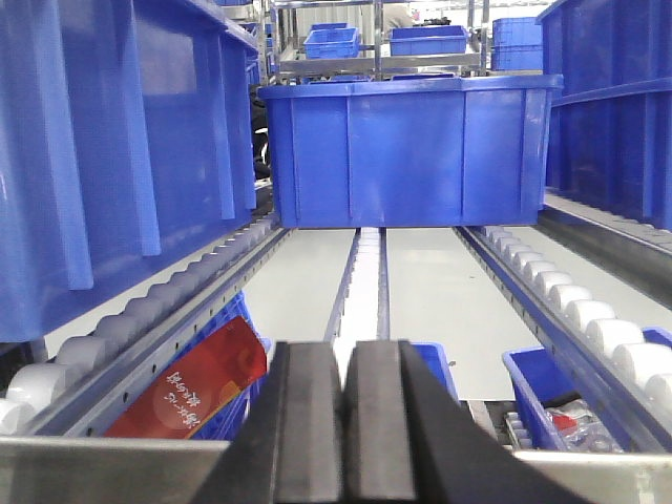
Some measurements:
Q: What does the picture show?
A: A dark two-fingered gripper reaches toward a rack with rows of white rollers, with blue plastic bins on it and a red item with writing lower down.
Q: Does the gap between the lens and the surface at (40, 230) exceed 400mm?
A: No.
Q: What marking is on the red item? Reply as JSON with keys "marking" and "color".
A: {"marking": "Chinese-style characters", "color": "white"}
Q: Compared with the surface at (425, 112), is the stainless-steel rail at pixel (106, 466) farther from the camera?
A: No.
Q: What is the true 3D distance from the surface at (355, 365) to the stainless-steel rail at pixel (106, 466)? I need it in mm.
A: Roughly 136mm.
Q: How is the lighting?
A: Bright and fairly even
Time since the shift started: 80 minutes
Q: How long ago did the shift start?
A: 80 minutes ago
